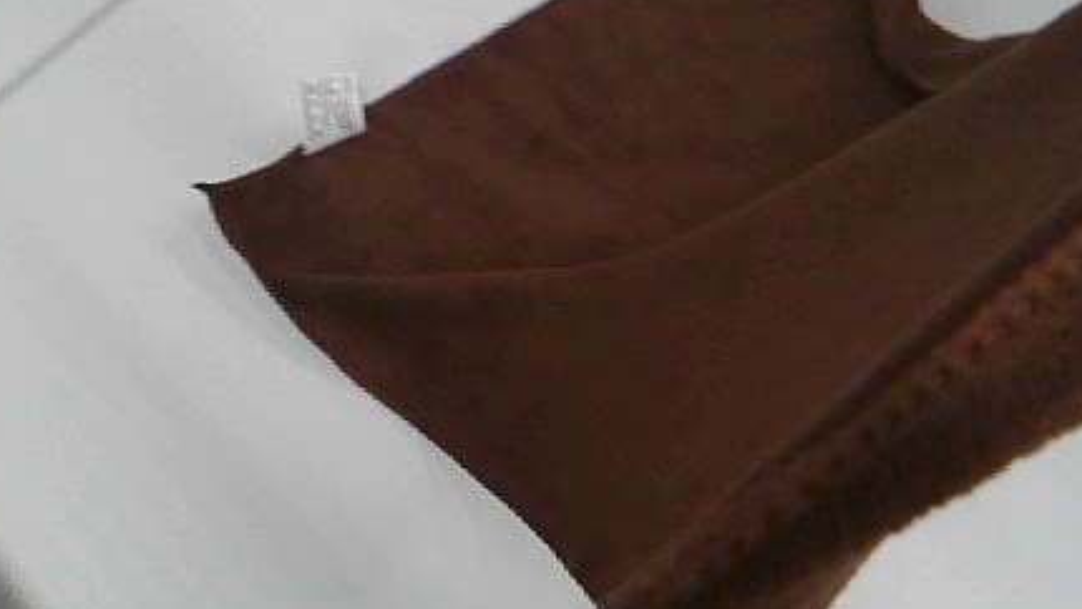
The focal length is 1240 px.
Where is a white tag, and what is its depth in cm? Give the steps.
Location: (333, 106)
Endpoints: (333, 74), (333, 142)
Span in the image = 142 - 74 = 68 px
Actual span ≈ 3.1 cm
Depth = focal length · actual span / span in the image = 1240 · 3.1 / 68 = 56.5 cm
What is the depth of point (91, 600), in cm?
50.2
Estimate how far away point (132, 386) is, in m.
0.522
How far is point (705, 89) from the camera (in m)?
0.512
